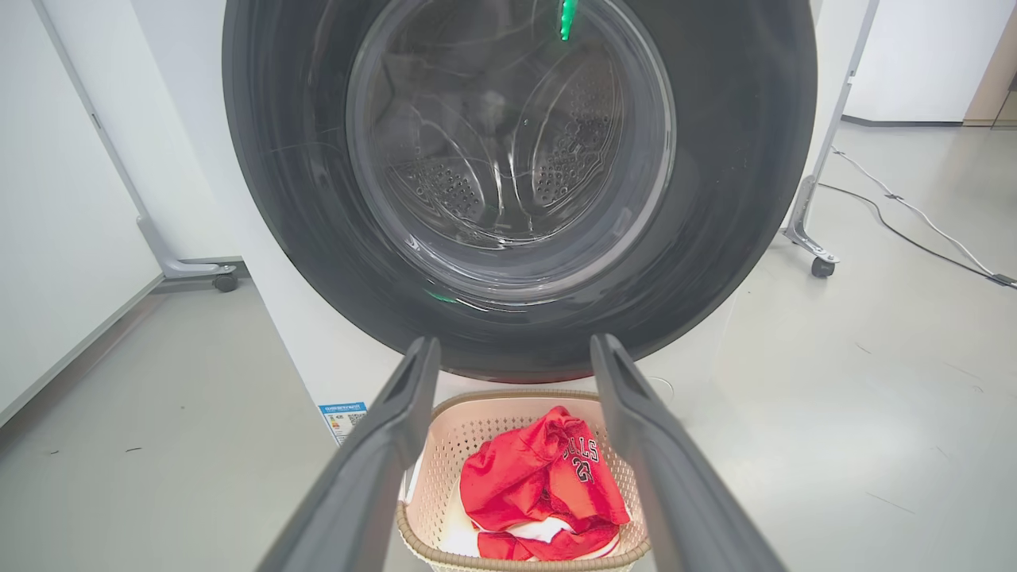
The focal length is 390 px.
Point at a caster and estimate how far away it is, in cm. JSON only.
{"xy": [224, 283], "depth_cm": 102.0}
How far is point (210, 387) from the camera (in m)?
0.76
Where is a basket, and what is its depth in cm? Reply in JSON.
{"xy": [477, 405], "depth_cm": 52.3}
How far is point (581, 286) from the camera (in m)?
0.42
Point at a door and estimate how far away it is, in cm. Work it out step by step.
Location: (279, 199)
Edge pixels: (249, 191), (794, 191)
Size in the image = 794 - 249 = 545 px
True size ≈ 45.4 cm
Depth = focal length × true size / size in the image = 390 × 45.4 / 545 = 32.5 cm
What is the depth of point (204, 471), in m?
0.60
